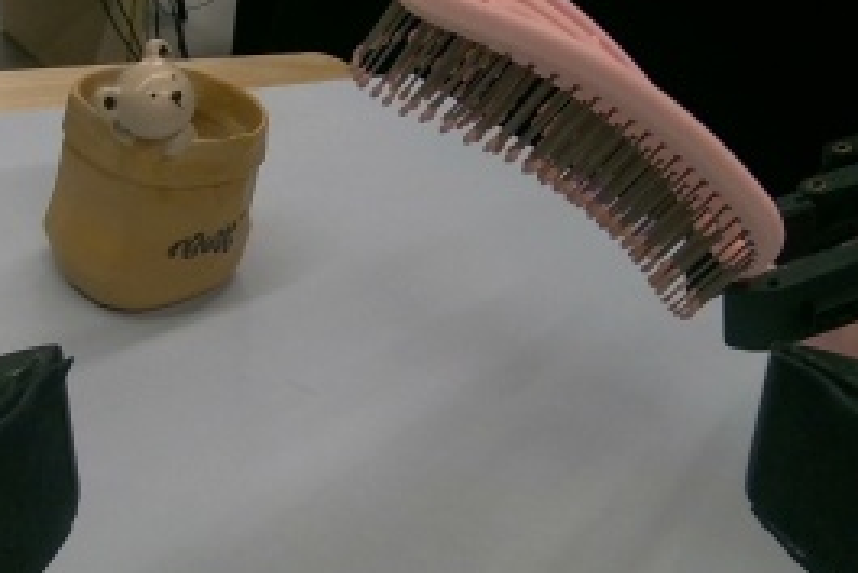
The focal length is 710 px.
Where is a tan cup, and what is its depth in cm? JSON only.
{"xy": [147, 215], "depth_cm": 26.3}
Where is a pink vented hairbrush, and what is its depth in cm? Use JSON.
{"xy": [487, 56], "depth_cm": 15.2}
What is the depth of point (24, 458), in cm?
7.7
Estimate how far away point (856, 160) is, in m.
0.225
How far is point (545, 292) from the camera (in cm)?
39.7
